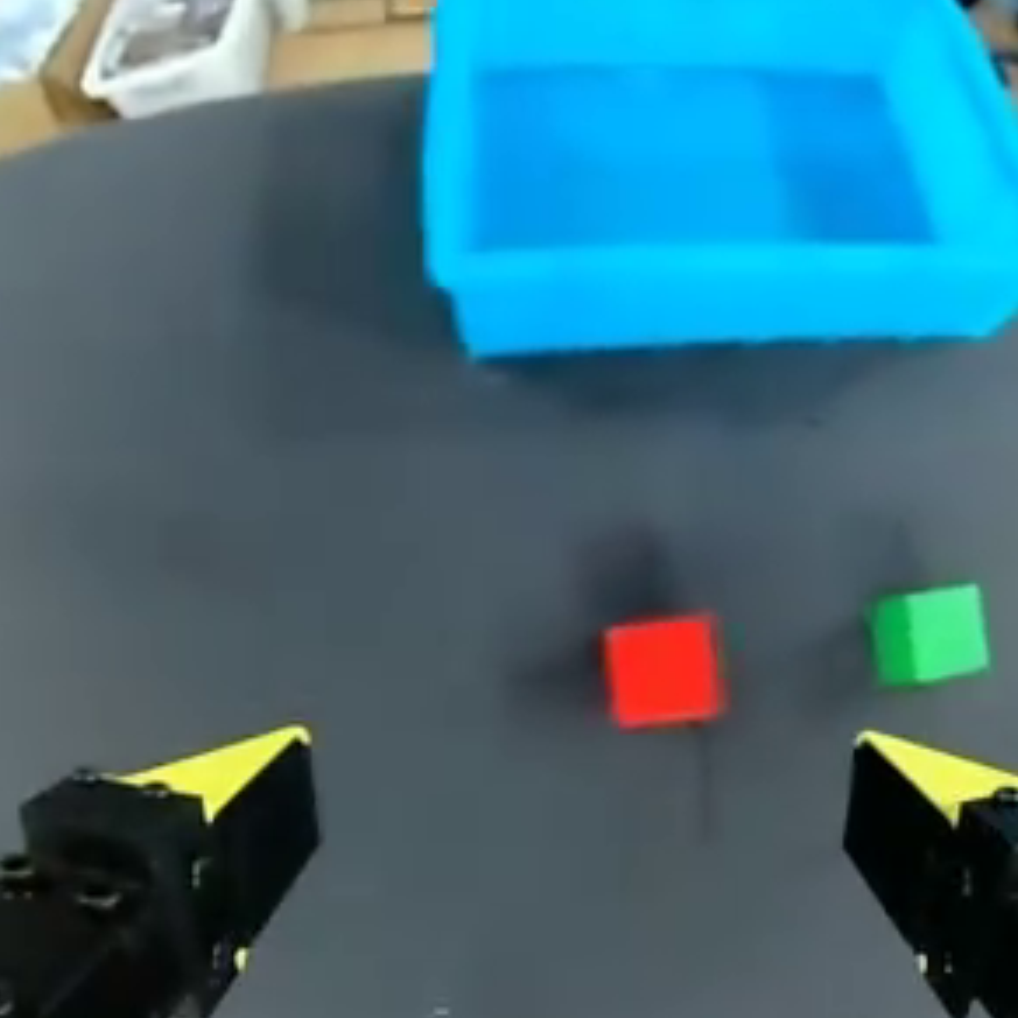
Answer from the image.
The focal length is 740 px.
> How wide is the red cube @ <662, 662> from the gripper's point of view? Report lengths in mm. Format: JSON
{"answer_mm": 33}
> i need the depth for the blue box @ <736, 194>
Report lengths in mm. Format: JSON
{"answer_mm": 298}
> Report the depth value at the red cube @ <662, 662>. Report lengths in mm. Format: JSON
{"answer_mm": 219}
